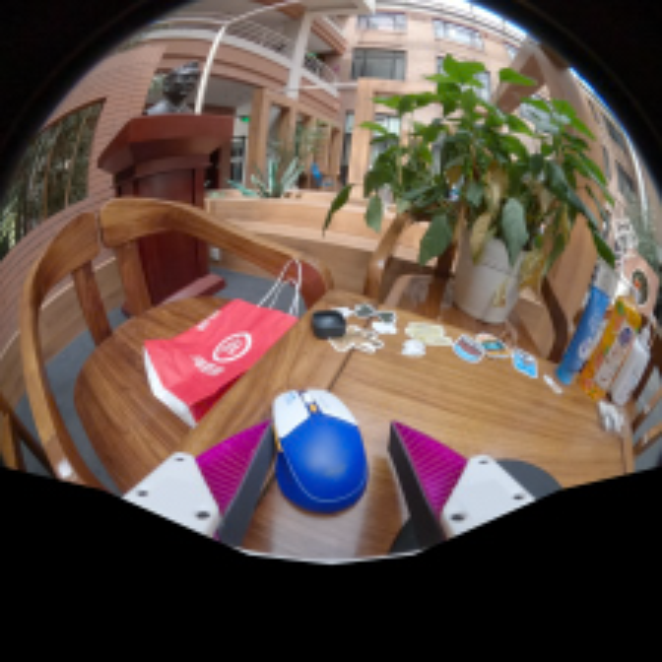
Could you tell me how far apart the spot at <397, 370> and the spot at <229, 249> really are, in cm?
53.3cm

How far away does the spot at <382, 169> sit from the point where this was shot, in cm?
70.5cm

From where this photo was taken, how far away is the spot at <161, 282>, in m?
1.129m

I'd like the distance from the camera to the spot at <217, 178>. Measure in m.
4.558m

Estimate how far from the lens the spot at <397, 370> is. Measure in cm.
27.8cm

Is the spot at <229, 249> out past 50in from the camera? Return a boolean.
false

